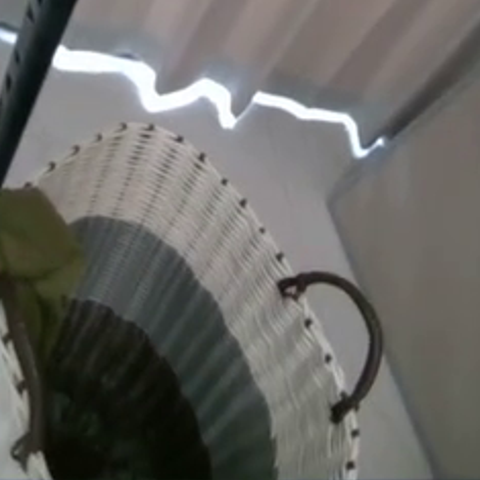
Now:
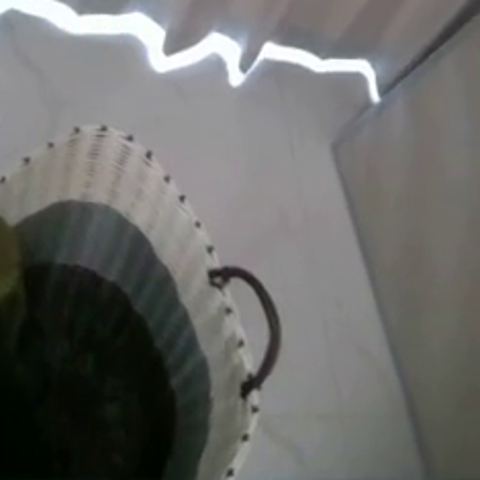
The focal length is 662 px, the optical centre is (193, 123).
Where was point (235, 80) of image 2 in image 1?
[228, 124]
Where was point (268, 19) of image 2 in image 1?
[265, 61]
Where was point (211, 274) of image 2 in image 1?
[281, 285]
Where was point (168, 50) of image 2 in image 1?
[161, 89]
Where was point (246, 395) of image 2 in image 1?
[339, 418]
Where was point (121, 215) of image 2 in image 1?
[154, 235]
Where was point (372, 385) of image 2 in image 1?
[393, 448]
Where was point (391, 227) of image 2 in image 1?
[397, 278]
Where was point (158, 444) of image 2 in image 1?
out of view
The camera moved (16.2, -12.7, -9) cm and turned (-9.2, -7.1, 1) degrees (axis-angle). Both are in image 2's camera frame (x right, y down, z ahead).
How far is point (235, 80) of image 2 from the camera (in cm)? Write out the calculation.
Same point in image 1: (228, 124)
Lens distortion: small
With the camera's turn undone = (228, 124) rotated by (9.2, 7.1, -1) degrees = (311, 15)
Shift in x = 311 - 235 = 76 px
Pixels from centre = 311 - 193 = 118 px
Depth = (focal length * move right - pixels from centre * move ahead) / shift = (662 * 16.2 - 118 * (-9)) / 76 = (10724.4 - (-1062)) / 76 = 11786.4 / 76 = 155.1 cm
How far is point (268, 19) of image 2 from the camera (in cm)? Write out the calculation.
Same point in image 1: (265, 61)
Lens distortion: small
With the camera's turn undone = (265, 61) rotated by (9.2, 7.1, -1) degrees = (351, -54)
Shift in x = 351 - 268 = 83 px
Pixels from centre = 351 - 193 = 158 px
Depth = (focal length * move right - pixels from centre * move ahead) / shift = (662 * 16.2 - 158 * (-9)) / 83 = (10724.4 - (-1422)) / 83 = 12146.4 / 83 = 146.3 cm
